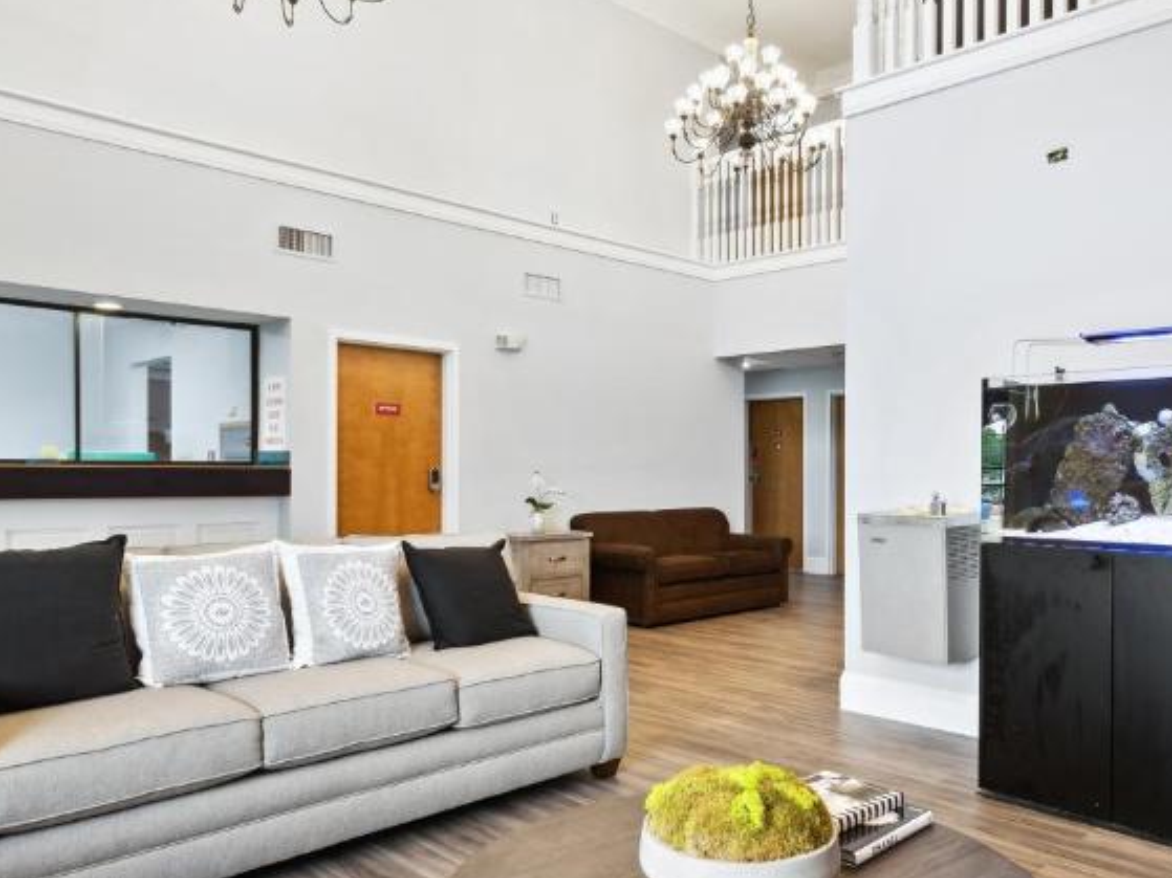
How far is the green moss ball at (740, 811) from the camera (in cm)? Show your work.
Edges: (643, 824), (831, 811)
Actual size ≈ 29.0 cm
Size in pixels = √((831 − 643)² + (824 − 811)²) = 188 px
Focal length ≈ 930 px
Distance = focal length × actual size / size in pixels = 930 × 29.0 / 188 = 143.5 cm
